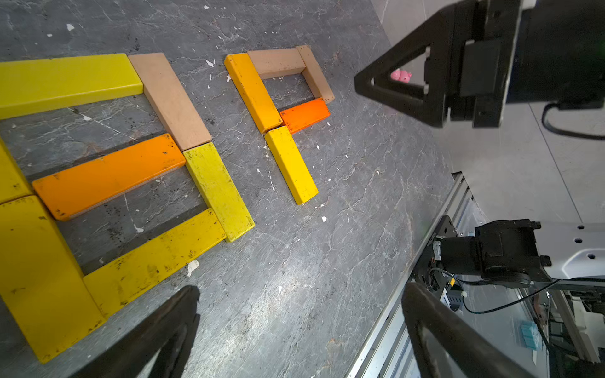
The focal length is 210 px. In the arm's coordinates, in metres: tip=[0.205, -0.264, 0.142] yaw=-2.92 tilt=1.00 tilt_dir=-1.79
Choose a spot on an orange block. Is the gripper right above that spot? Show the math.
Orange block: pixel (83, 186)
Going straight down, the gripper lands at: (224, 286)
Error right in the image ~ -0.110 m
Error up in the image ~ 0.062 m
Image right, in the arm's axes = (cos(yaw), sin(yaw)) = (cos(-2.92), sin(-2.92)) = (-0.976, -0.220)
Image up, in the arm's axes = (-sin(yaw), cos(yaw)) = (0.220, -0.976)
Move = error right * image right + error up * image up = -0.110 * (-0.976, -0.220) + 0.062 * (0.220, -0.976) = (0.121, -0.036) m
New position = tip + move = (0.205, -0.264) + (0.121, -0.036) = (0.326, -0.300) m
Distance to move = sqrt(0.121**2 + (-0.036)**2) = 0.126 m
Lined up (within 0.02 m)? 0.126 >= 0.02, so no
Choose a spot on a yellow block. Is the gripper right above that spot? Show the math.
Yellow block: pixel (74, 80)
Going straight down, the gripper lands at: (224, 286)
Error right in the image ~ -0.135 m
Error up in the image ~ 0.135 m
Image right, in the arm's axes = (cos(yaw), sin(yaw)) = (cos(-2.92), sin(-2.92)) = (-0.976, -0.220)
Image up, in the arm's axes = (-sin(yaw), cos(yaw)) = (0.220, -0.976)
Move = error right * image right + error up * image up = -0.135 * (-0.976, -0.220) + 0.135 * (0.220, -0.976) = (0.161, -0.102) m
New position = tip + move = (0.205, -0.264) + (0.161, -0.102) = (0.366, -0.366) m
Distance to move = sqrt(0.161**2 + (-0.102)**2) = 0.191 m
Lined up (within 0.02 m)? 0.191 >= 0.02, so no
